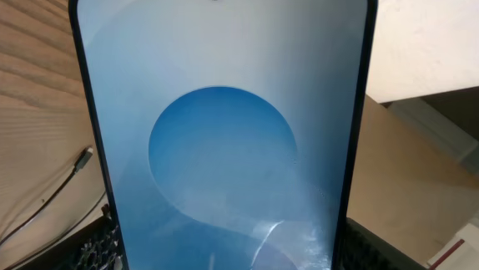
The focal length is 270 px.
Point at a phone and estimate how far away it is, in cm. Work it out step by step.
Location: (224, 65)
Edge pixels: (95, 135), (357, 135)
Apparent size = 357 - 95 = 262 px
True size: about 7.7 cm
Depth = focal length * true size / apparent size = 270 * 7.7 / 262 = 7.9 cm
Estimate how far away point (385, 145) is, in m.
0.826
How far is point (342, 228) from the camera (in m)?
0.087
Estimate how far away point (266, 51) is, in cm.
7.3
